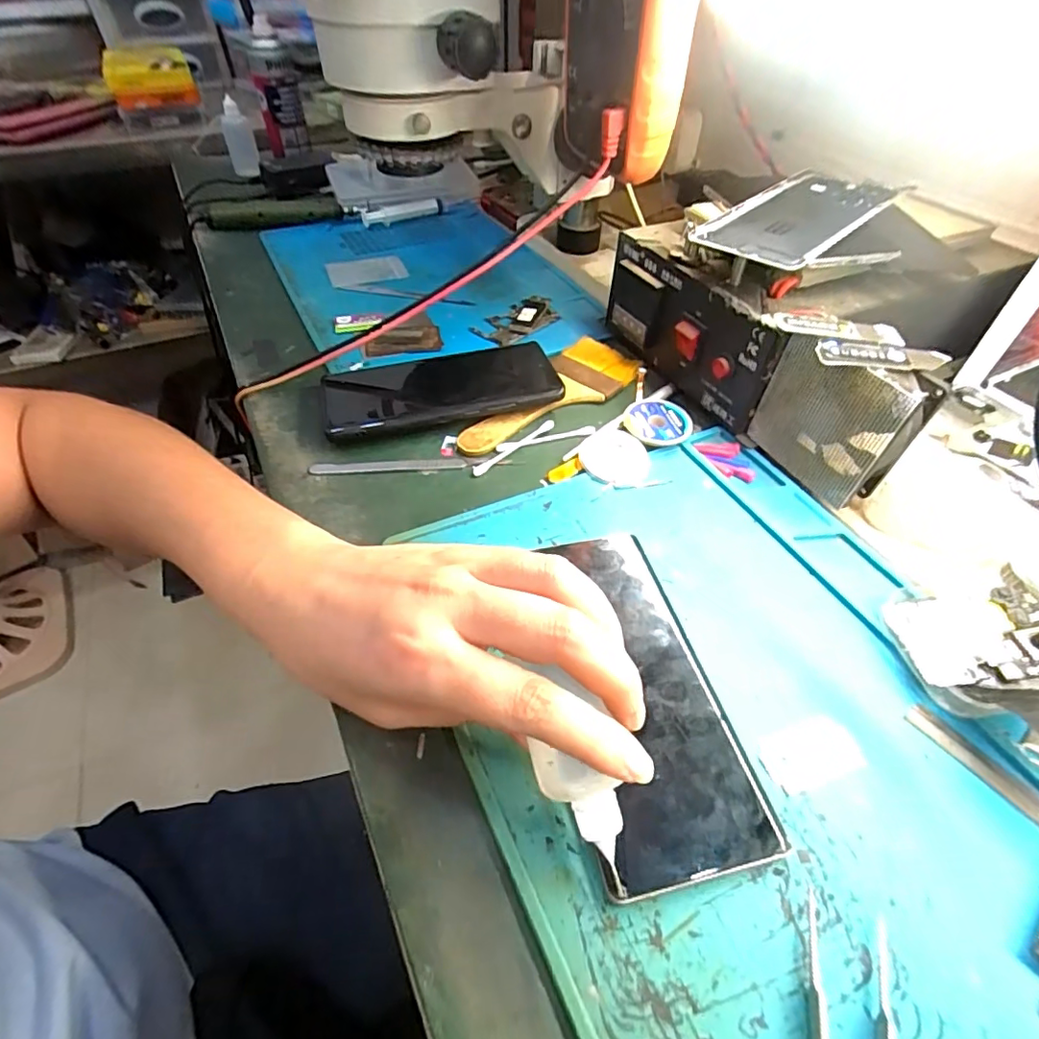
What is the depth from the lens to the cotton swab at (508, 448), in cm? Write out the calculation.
Edges: (472, 471), (554, 423)
Physical size across the view ≈ 6.4 cm
Size in the image = √((554 - 472)² + (471 - 423)²) = 95 px
Focal length ≈ 540 px
Distance from the camera = focal length × physical size / size in the image = 540 × 6.4 / 95 = 36.4 cm
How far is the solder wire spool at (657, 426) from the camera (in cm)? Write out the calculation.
Edges: (622, 424), (693, 424)
Physical size across the view ≈ 4.9 cm
Size in the image = 693 - 622 = 71 px
Distance from the camera = focal length × physical size / size in the image = 540 × 4.9 / 71 = 37.3 cm
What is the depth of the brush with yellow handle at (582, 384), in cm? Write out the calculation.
Edges: (462, 455), (618, 351)
Physical size across the view ≈ 14.0 cm
Size in the image = √((618 - 462)² + (455 - 351)²) = 187 px
Distance from the camera = focal length × physical size / size in the image = 540 × 14.0 / 187 = 40.4 cm
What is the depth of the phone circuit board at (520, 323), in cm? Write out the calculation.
Edges: (480, 338), (549, 301)
Physical size across the view ≈ 6.9 cm
Size in the image = √((549 - 480)² + (338 - 301)²) = 78 px
Distance from the camera = focal length × physical size / size in the image = 540 × 6.9 / 78 = 47.8 cm
